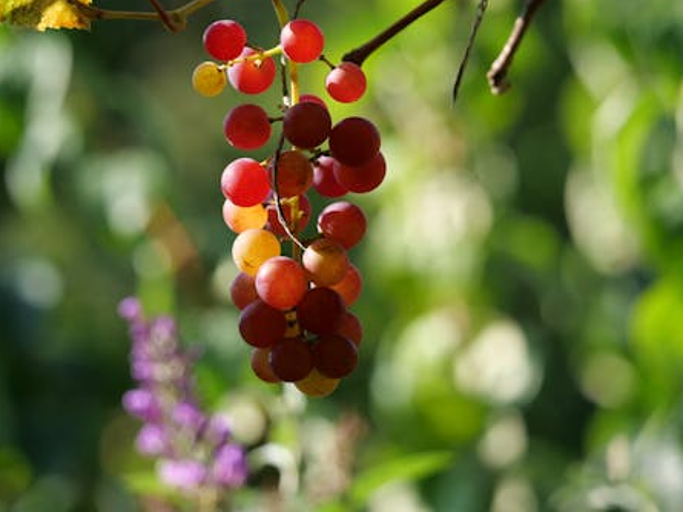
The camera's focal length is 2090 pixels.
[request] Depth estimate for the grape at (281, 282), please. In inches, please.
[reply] About 29.2 inches
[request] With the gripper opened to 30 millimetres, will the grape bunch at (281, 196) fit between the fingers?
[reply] No
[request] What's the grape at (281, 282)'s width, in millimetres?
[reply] About 18 millimetres
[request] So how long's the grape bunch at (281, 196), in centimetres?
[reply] About 13.1 centimetres
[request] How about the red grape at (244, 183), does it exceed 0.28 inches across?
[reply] Yes
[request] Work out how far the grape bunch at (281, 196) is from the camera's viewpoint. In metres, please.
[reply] About 0.750 metres
